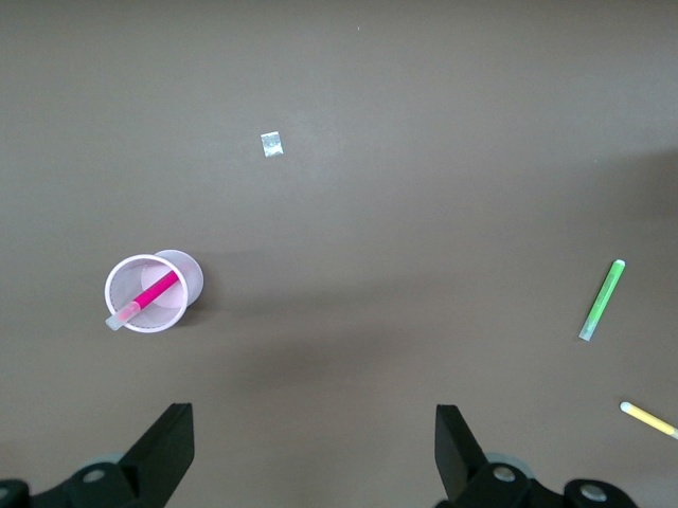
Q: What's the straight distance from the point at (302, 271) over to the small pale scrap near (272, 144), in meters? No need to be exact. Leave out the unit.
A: 0.17
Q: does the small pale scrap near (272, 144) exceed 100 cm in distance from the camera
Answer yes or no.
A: no
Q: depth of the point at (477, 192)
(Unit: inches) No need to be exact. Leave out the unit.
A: 23
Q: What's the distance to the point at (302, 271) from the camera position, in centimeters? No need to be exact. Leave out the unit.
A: 57
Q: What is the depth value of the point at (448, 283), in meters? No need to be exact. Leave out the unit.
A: 0.59
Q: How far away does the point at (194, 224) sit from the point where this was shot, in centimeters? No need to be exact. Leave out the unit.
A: 55
